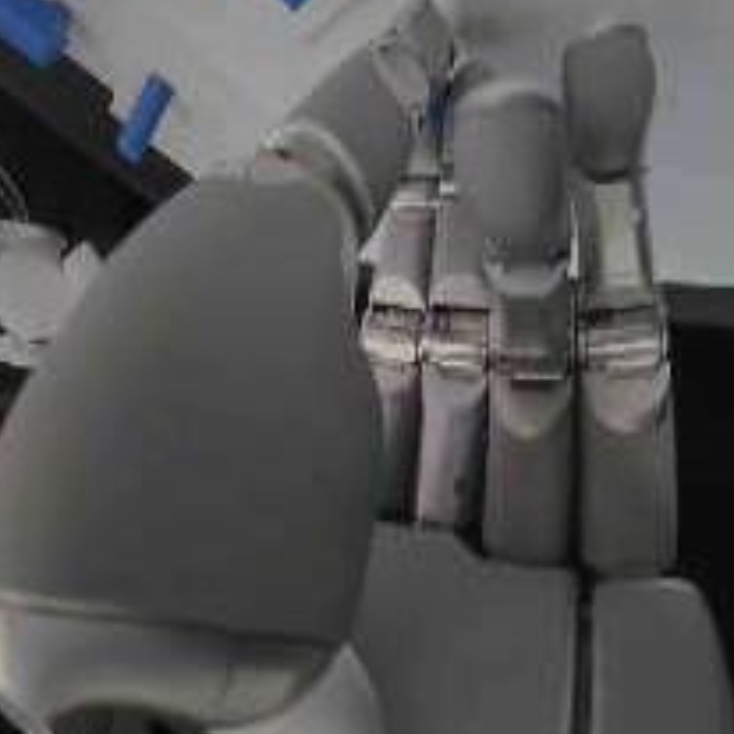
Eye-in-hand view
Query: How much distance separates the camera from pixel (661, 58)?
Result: 4.0 inches
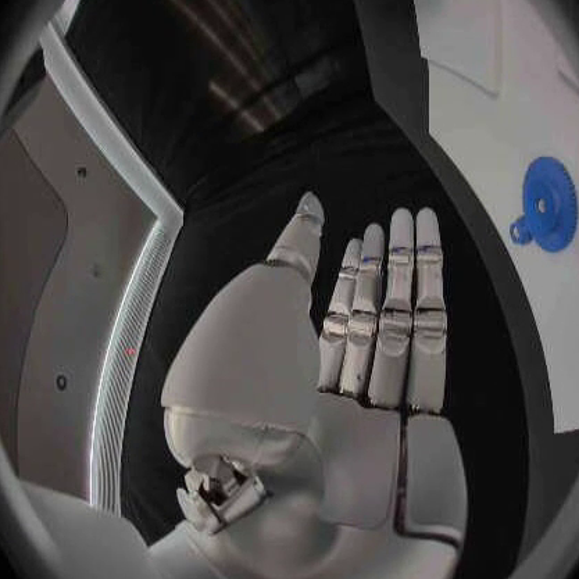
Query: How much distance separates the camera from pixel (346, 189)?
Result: 31.6 inches
